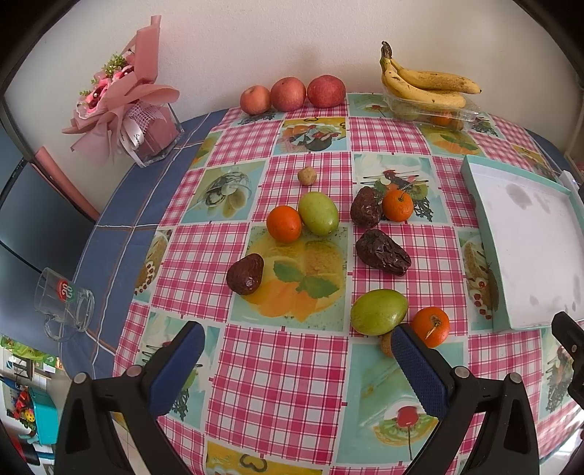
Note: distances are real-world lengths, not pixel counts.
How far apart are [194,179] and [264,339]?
0.973 feet

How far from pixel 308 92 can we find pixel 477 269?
1.386 feet

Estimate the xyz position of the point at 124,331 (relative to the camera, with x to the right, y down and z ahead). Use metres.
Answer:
(-0.242, 0.105, 0.235)

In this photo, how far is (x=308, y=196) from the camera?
22.7 cm

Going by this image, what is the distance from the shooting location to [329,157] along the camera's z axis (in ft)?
0.98

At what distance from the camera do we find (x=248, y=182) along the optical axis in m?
0.31

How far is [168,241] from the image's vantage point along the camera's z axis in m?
0.29

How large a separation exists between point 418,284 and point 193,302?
0.798 feet

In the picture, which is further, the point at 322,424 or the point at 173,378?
the point at 322,424

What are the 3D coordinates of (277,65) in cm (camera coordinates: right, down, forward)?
(-4.1, -43.7, 37.3)

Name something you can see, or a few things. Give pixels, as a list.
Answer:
- pink-wrapped bouquet [120,91]
- glass mug [64,303]

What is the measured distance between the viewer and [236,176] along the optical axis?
322 mm

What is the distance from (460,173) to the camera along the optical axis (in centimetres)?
24.3

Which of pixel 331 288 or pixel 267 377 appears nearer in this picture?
pixel 267 377

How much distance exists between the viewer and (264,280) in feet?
0.76

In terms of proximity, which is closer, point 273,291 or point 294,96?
point 273,291

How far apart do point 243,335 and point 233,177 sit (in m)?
0.24

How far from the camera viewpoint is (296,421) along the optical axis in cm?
15.8
